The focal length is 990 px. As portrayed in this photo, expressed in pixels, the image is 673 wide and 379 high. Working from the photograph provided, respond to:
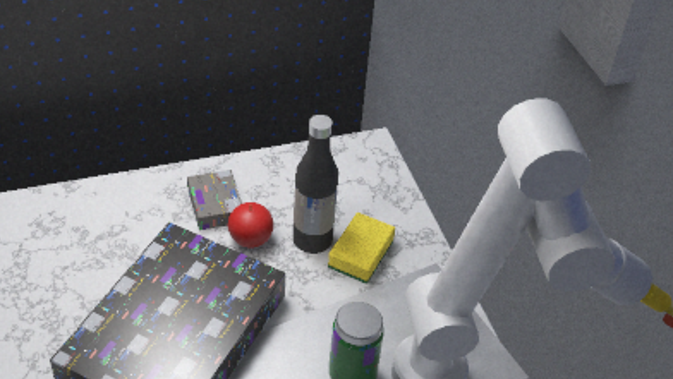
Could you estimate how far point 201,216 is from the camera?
4.776 feet

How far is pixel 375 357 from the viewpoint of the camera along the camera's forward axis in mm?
1251

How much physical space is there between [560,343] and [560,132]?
4.771 ft

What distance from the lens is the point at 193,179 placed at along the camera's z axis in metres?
1.510

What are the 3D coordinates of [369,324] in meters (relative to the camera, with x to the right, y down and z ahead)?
(0.040, 0.166, 1.229)

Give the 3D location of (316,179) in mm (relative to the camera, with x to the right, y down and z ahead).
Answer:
(-27, -14, 1355)

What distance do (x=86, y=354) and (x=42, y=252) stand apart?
242 mm

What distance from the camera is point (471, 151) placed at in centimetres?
282.3

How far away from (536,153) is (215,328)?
0.505m

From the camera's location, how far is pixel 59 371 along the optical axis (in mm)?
1242

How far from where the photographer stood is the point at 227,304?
131.5cm

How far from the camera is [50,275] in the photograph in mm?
1395

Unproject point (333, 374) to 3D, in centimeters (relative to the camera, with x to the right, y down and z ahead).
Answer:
(-0.4, 23.7, 128.5)

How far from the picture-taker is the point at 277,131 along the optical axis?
1783 mm

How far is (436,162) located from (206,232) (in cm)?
140.0

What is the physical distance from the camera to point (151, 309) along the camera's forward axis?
4.265 feet
